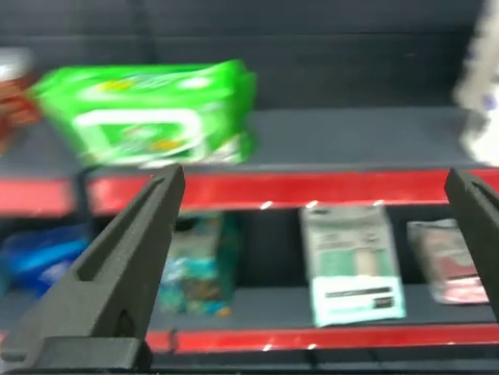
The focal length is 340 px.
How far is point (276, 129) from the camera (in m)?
0.45
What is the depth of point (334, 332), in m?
0.64
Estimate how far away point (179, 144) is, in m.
0.36
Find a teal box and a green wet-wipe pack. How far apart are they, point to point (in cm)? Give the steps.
Teal box: at (195, 291), depth ≈ 60.3 cm
Green wet-wipe pack: at (145, 116), depth ≈ 33.0 cm
Offset across the image ≈ 24.9 cm
Depth offset = 60.3 - 33.0 = 27.3 cm
Straight-line distance = √(offset across the image² + depth offset²) = √(24.9² + 27.3²) = 36.9 cm
